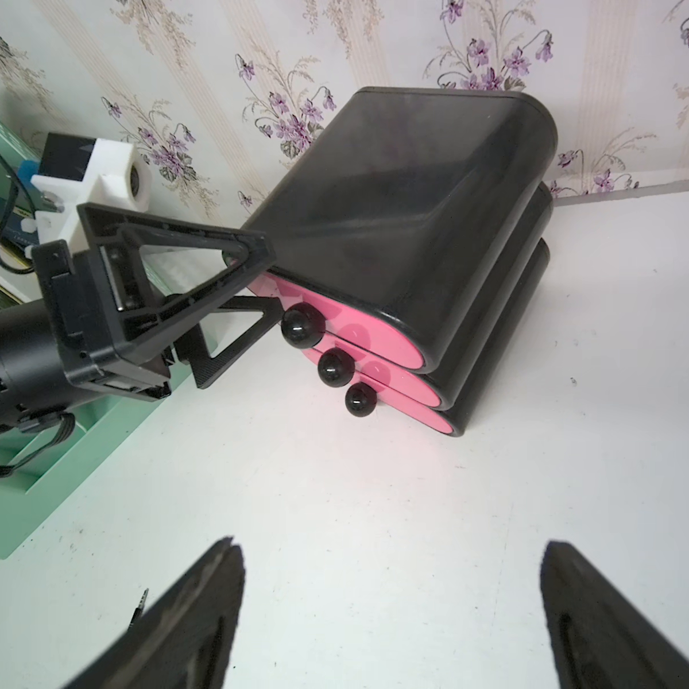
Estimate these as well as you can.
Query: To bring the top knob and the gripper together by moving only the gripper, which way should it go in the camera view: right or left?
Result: Left
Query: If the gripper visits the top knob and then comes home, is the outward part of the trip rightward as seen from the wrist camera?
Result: No
